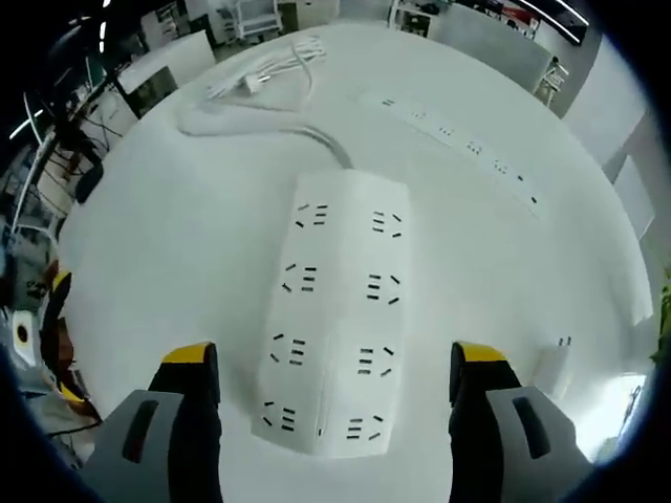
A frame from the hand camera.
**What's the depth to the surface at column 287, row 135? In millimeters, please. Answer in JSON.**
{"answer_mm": 236}

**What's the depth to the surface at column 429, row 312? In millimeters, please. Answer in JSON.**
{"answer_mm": 165}

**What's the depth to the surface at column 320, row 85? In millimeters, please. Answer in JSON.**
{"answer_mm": 281}

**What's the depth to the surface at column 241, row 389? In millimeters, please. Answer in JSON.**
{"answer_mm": 145}

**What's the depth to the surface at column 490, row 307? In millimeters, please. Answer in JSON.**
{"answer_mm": 163}

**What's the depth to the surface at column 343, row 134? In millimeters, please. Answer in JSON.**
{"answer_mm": 233}

